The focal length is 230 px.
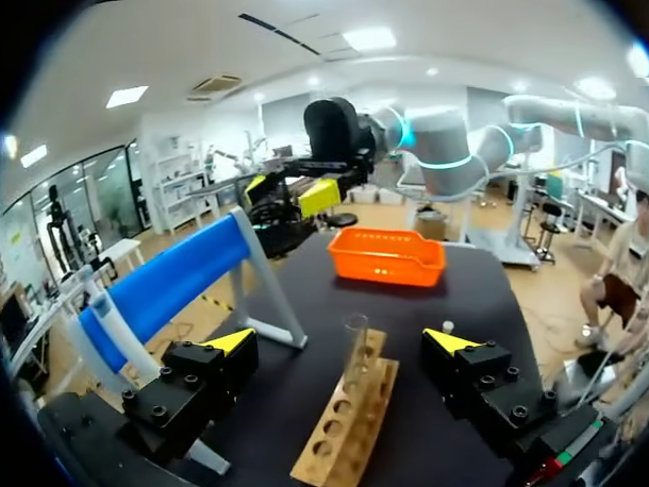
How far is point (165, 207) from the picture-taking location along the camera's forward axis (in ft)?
11.420

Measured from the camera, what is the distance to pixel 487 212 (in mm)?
3103

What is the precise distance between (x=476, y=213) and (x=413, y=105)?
9.206 ft

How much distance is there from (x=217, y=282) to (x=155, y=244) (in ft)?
8.001

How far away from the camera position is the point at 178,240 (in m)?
3.279

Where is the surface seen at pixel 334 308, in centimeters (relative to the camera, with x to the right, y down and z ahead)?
(2.2, 14.8, 49.7)

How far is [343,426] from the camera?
18.8 cm

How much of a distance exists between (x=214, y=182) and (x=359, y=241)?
195.62 inches

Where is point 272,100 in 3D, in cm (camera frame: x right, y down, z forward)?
(-146.6, -393.5, 520.3)

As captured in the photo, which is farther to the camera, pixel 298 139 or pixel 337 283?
pixel 298 139

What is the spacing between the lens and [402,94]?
13.186ft

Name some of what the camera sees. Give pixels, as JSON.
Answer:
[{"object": "test tube", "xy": [354, 358]}]

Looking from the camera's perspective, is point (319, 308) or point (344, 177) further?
point (319, 308)

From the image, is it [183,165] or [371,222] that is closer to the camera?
[371,222]

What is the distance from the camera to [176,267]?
224mm

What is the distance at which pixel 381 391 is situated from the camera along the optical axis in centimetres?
25.7

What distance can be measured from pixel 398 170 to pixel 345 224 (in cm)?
236.7

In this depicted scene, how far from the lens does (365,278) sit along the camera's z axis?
1.907 feet
